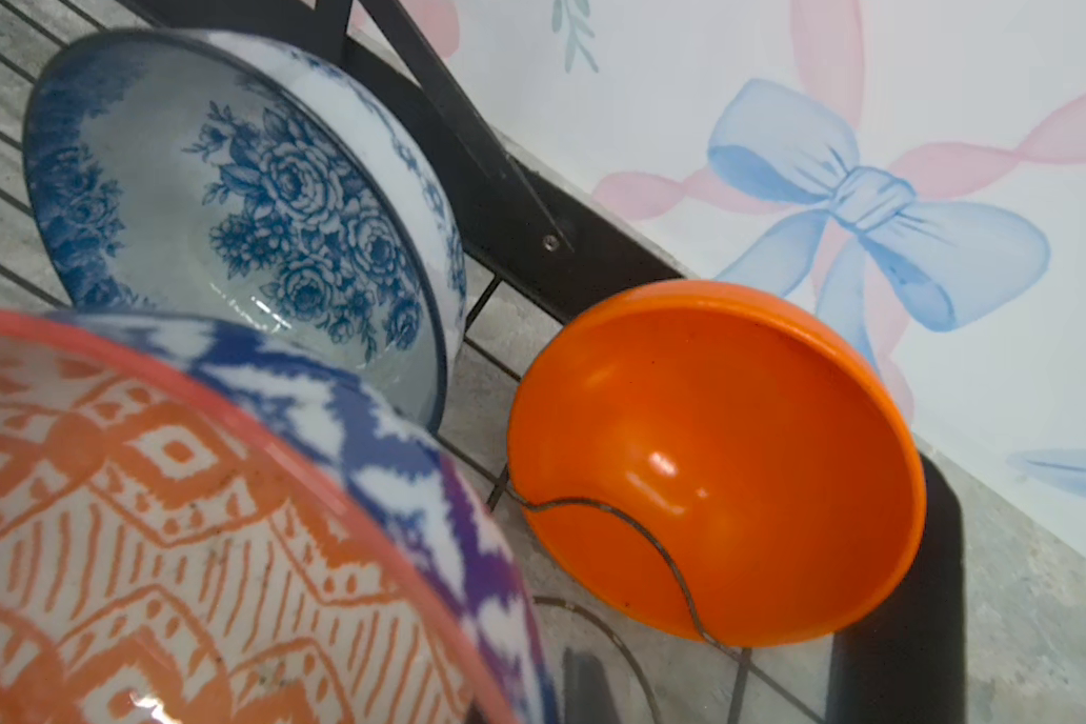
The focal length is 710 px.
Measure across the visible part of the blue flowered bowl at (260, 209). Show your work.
Physical span ≈ 10.9 cm
Opposite edges: (24, 120), (463, 274)
Span in the image = √((463 − 24)² + (274 − 120)²) = 465 px
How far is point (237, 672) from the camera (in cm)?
13.1
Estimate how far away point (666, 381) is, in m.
0.200
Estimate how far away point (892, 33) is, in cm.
26.3
